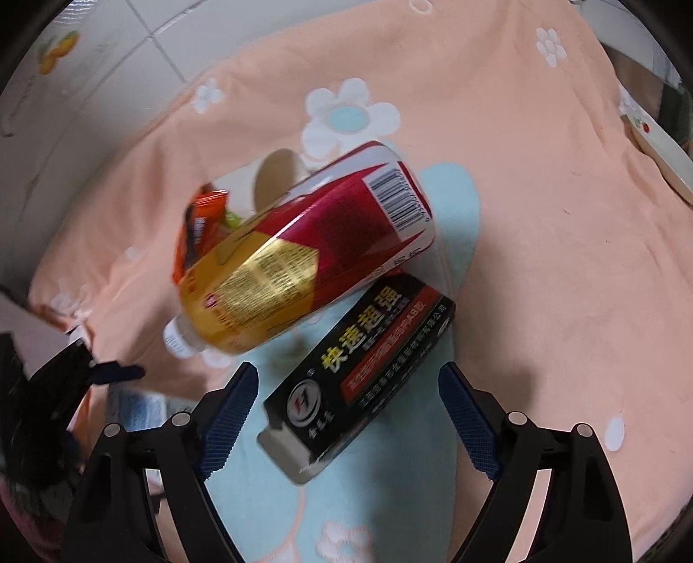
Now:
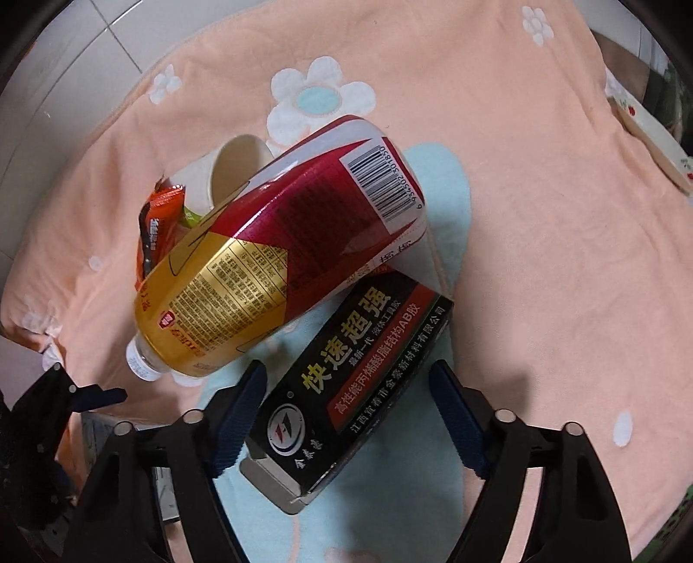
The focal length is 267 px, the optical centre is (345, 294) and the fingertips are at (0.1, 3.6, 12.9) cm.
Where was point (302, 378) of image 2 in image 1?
[321, 359]
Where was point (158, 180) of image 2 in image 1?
[201, 183]
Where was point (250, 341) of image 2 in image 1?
[279, 326]
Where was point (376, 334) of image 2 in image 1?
[387, 325]
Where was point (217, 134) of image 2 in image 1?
[256, 145]
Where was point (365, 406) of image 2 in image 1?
[373, 384]
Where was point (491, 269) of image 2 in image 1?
[495, 275]
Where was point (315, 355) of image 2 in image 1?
[334, 340]
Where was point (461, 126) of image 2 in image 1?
[475, 147]
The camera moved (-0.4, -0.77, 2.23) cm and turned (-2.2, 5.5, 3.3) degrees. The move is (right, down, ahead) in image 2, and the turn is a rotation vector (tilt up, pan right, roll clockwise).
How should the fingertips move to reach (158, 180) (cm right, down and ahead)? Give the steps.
Same point in image 1: (201, 183)
Lens distortion: too large to triangulate
Estimated depth: about 18.5 cm
Right of the camera: about -17.3 cm
Down from the camera: about -10.6 cm
Offset = (right, down, depth) - fingertips = (-17.3, -10.6, 18.5) - (0.1, 3.6, 12.9) = (-17.4, -14.2, 5.6) cm
If I closed now, would that point be between the fingertips? no
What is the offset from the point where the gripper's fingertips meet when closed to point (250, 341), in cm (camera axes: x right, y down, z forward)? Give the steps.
Same point in image 1: (279, 326)
Lens distortion: too large to triangulate
Estimated depth: about 11.5 cm
Right of the camera: about -4.3 cm
Down from the camera: about 2.2 cm
Offset = (right, down, depth) - fingertips = (-4.3, 2.2, 11.5) - (0.1, 3.6, 12.9) = (-4.4, -1.4, -1.4) cm
If I closed now, would that point be between the fingertips? maybe
